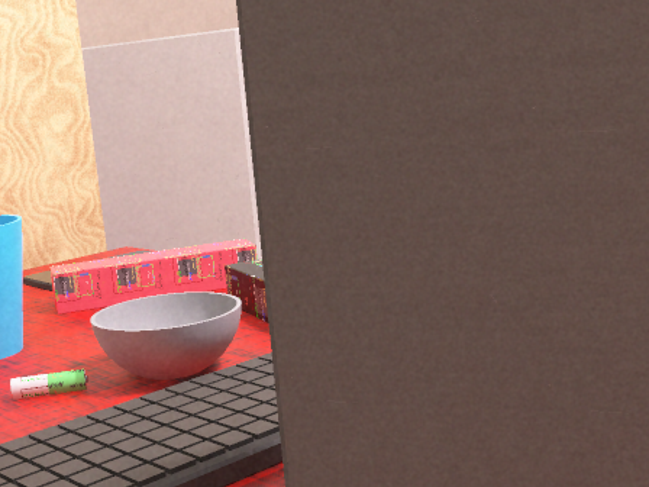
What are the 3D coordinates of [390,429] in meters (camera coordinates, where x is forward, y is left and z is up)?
(0.366, -0.022, -0.063)

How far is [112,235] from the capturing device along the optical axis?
231.9cm

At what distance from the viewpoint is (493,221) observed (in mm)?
340

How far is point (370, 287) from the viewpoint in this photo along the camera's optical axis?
0.358m

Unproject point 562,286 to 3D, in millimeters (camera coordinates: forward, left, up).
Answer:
(337, -74, -13)

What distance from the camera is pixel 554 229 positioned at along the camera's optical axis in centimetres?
33.4

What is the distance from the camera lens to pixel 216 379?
66.9 centimetres

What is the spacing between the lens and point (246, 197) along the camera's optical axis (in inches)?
76.90

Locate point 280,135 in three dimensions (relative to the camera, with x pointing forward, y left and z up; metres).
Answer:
(0.358, 0.015, 0.036)

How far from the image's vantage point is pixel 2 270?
81.0 cm

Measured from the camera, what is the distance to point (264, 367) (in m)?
0.685

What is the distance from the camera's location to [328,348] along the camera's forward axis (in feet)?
1.207
